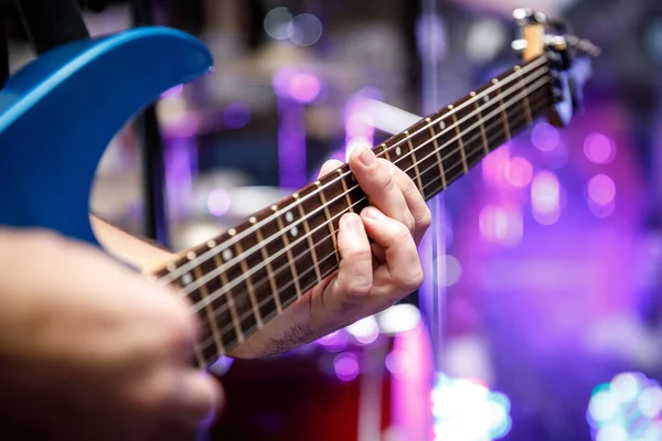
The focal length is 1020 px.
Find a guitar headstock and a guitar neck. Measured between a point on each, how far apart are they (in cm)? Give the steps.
Guitar headstock: pixel (559, 60), depth ≈ 116.3 cm
Guitar neck: pixel (316, 213), depth ≈ 90.0 cm
Gap across the image ≈ 32.5 cm
Depth gap = 116.3 - 90.0 = 26.3 cm
Distance = sqrt(gap across the image^2 + depth gap^2) = sqrt(32.5^2 + 26.3^2) = 41.8 cm
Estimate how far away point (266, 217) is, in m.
0.85
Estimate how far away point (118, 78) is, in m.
0.85
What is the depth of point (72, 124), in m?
0.82
